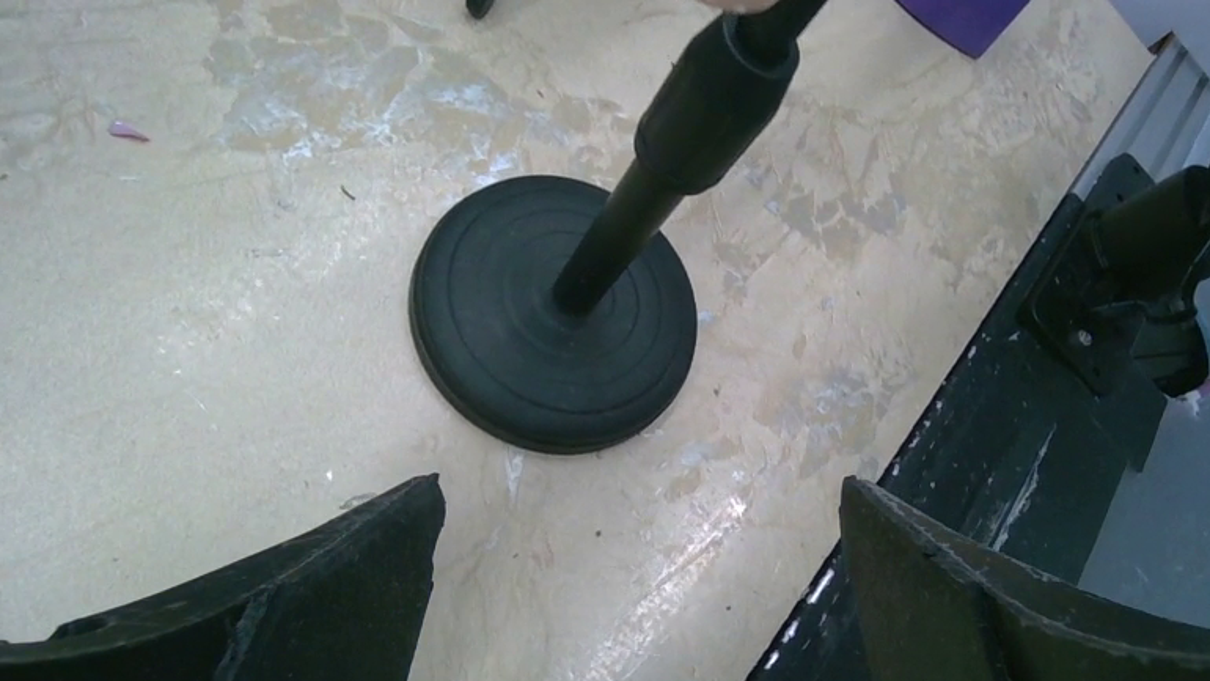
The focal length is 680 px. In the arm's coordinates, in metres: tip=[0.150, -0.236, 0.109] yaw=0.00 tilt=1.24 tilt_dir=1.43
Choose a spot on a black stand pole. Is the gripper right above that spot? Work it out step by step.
Black stand pole: at (552, 294)
Spot straight below the gripper: (538, 549)
Gap right in the picture ≈ -0.007 m (as if seen from straight overhead; perspective puts the point's pixel right of the landing spot)
Gap up in the picture ≈ 0.087 m
Picture right, in the arm's axes = (cos(yaw), sin(yaw)) = (cos(0.00), sin(0.00)) = (1.000, 0.000)
Picture up, in the arm's axes = (-sin(yaw), cos(yaw)) = (0.000, 1.000)
Move = gap right × picture right + gap up × picture up = -0.007 × (1.000, 0.000) + 0.087 × (0.000, 1.000) = (-0.007, 0.087) m
Goal = tip + move = (0.150, -0.236) + (-0.007, 0.087) = (0.143, -0.149) m
Length of the move = √((-0.007)² + 0.087²) = 0.087 m
Lined up (within 0.02 m)? 0.087 ≥ 0.02, so no
